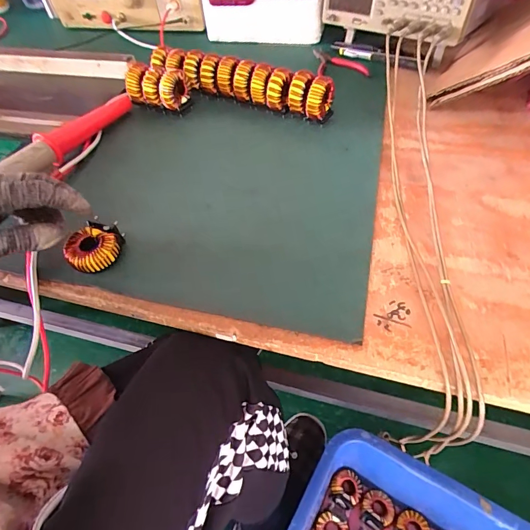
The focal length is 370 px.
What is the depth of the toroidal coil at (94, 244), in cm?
36.8
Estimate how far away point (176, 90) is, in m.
0.503
